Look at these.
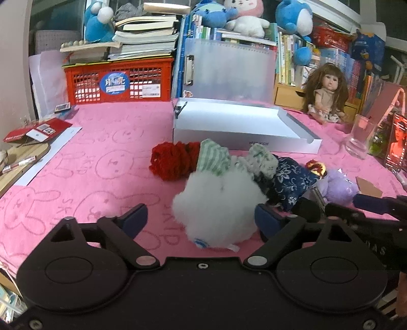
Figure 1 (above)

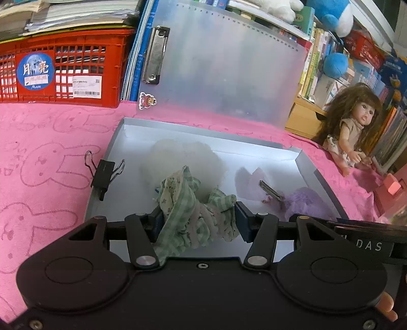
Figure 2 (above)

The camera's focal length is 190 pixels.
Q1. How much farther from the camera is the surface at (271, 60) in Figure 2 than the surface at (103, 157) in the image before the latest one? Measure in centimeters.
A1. 4.9 cm

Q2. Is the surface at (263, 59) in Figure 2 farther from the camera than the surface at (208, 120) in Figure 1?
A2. Nope

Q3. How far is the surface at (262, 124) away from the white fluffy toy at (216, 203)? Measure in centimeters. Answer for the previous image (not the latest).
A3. 35.8 cm

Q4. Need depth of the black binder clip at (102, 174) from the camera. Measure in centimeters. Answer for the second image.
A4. 15.1 cm

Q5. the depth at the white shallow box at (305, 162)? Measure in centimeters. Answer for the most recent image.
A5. 30.1 cm

